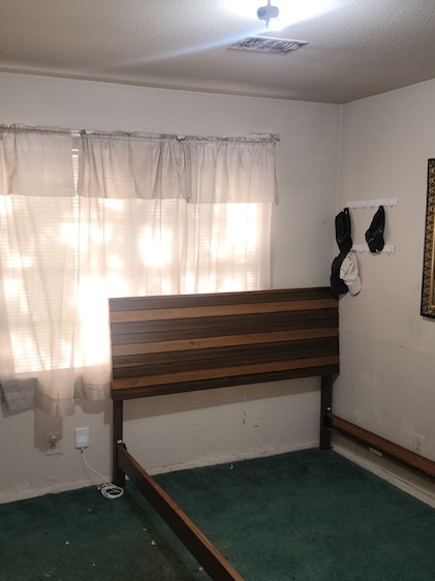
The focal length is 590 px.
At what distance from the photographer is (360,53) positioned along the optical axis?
3.02 metres

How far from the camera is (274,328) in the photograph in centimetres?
418

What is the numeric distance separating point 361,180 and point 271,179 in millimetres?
655

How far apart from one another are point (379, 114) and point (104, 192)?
1.92m

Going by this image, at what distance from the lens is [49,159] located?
3554 mm

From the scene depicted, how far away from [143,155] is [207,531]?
7.64ft

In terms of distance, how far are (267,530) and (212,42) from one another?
2.62 m

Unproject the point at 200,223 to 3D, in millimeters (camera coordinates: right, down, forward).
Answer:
(-111, -446, 4019)

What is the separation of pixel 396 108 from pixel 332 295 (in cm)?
135

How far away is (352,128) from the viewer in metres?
4.35

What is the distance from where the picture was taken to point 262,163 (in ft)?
13.6

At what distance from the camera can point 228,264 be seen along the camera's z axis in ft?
13.6

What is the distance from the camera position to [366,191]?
4205mm

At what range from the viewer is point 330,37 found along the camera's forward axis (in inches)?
108

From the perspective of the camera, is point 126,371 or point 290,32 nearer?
point 290,32

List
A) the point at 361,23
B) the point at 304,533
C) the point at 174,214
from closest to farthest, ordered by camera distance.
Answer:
1. the point at 361,23
2. the point at 304,533
3. the point at 174,214

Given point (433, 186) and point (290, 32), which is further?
point (433, 186)

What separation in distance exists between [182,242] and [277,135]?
3.40 feet

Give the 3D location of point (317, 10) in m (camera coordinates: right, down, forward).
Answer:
(0.39, -1.09, 2.37)

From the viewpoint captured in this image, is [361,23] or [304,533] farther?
[304,533]

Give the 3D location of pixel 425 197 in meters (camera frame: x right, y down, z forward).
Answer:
(1.28, -0.57, 3.68)

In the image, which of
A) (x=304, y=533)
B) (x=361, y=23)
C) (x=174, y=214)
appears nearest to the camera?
(x=361, y=23)

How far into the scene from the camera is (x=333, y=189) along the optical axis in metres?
4.51
